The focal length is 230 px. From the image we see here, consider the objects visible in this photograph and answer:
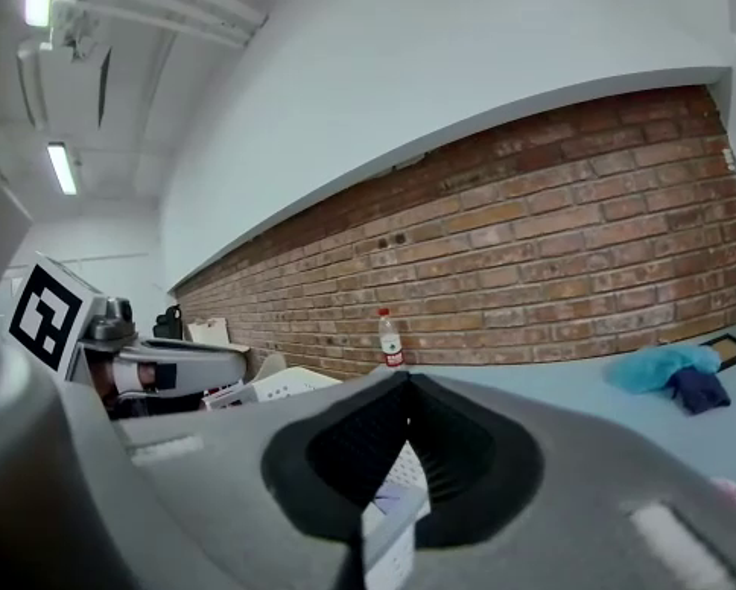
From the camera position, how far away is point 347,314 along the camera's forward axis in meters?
0.952

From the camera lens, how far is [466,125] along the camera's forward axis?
0.434 meters

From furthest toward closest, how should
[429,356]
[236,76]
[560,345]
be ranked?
1. [236,76]
2. [429,356]
3. [560,345]

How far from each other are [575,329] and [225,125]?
6.631 feet

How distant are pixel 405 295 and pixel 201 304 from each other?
254.3cm

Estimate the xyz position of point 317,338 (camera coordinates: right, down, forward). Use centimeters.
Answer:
(-24.4, 20.8, 111.2)

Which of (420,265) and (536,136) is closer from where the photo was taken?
(536,136)

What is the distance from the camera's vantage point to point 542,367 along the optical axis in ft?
1.730

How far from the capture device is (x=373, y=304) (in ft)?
2.824

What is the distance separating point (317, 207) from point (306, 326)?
568 mm

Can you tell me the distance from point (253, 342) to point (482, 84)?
6.029ft

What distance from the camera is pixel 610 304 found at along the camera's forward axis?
401 mm

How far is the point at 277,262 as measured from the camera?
3.934ft

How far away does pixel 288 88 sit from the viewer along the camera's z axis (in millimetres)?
742

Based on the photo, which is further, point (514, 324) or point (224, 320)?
point (224, 320)

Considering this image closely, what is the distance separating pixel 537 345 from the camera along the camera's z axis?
0.542m

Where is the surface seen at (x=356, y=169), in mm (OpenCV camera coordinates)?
(-43, -374, 630)

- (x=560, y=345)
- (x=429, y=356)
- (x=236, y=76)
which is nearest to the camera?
(x=560, y=345)

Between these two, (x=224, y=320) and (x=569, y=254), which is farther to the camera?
(x=224, y=320)

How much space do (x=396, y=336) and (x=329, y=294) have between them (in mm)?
383

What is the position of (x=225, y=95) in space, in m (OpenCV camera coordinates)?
(-1.066, -1.336, 1.156)

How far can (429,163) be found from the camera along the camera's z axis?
2.004ft

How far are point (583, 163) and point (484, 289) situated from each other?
43.8 cm
